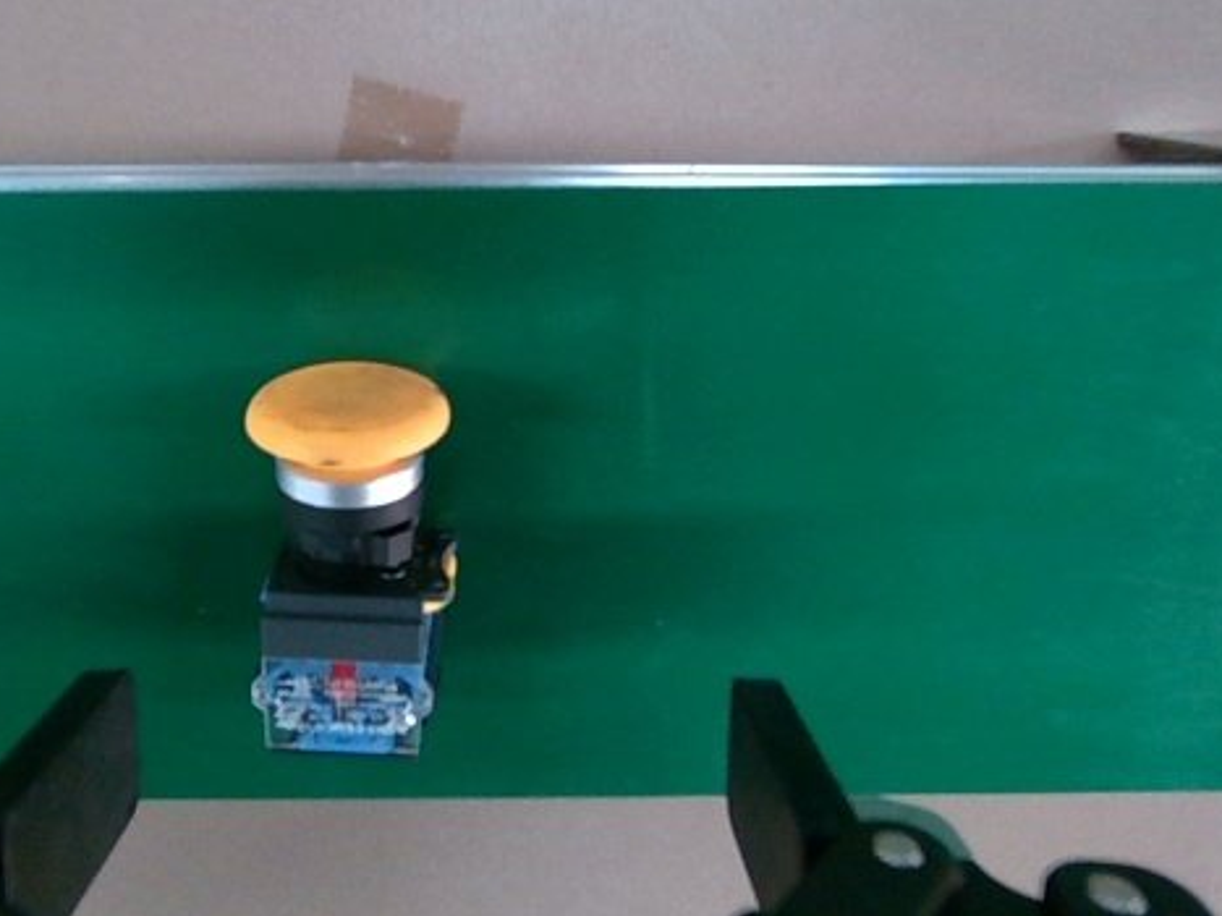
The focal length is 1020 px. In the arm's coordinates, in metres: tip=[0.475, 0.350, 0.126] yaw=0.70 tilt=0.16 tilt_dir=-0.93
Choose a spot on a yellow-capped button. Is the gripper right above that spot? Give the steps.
Yellow-capped button: pixel (344, 556)
Going straight down, the gripper lands at: (454, 582)
Error right in the image ≈ -0.020 m
Error up in the image ≈ 0.009 m
Image right, in the arm's axes = (cos(yaw), sin(yaw)) = (cos(0.70), sin(0.70)) = (0.765, 0.644)
Image up, in the arm's axes = (-sin(yaw), cos(yaw)) = (-0.644, 0.765)
Move = error right × image right + error up × image up = -0.020 × (0.765, 0.644) + 0.009 × (-0.644, 0.765) = (-0.021, -0.006) m
New position = tip + move = (0.475, 0.350) + (-0.021, -0.006) = (0.454, 0.344) m
Distance to move = √((-0.021)² + (-0.006)²) = 0.022 m
Lined up (within 0.02 m)? 0.022 ≥ 0.02, so no
